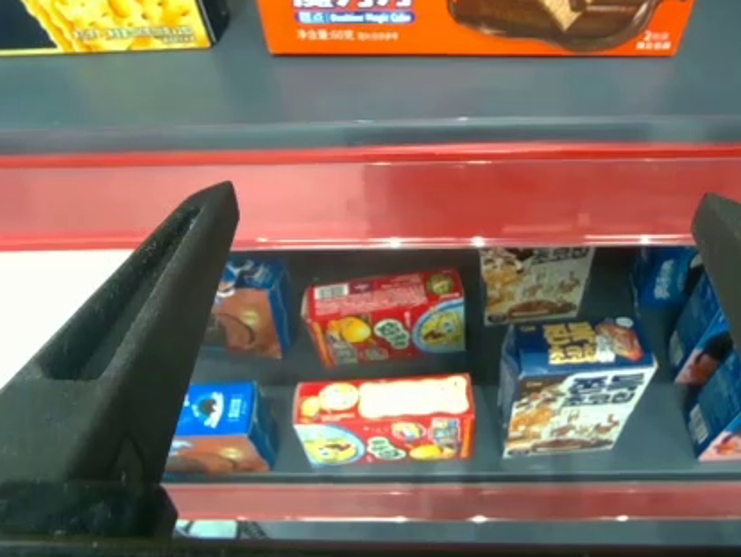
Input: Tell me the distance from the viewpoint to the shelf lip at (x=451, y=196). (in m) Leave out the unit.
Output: 0.214
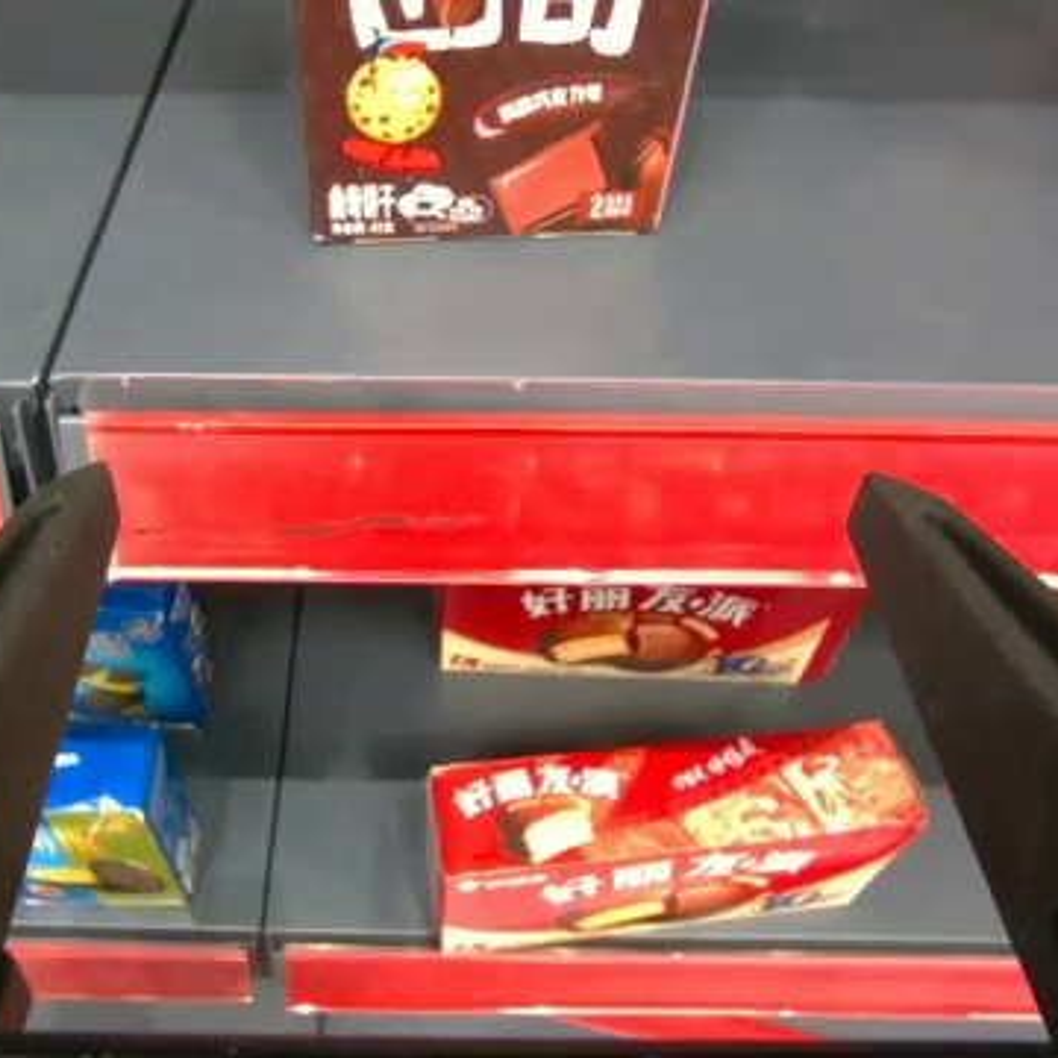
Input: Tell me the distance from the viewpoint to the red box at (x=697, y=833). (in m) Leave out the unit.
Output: 0.438
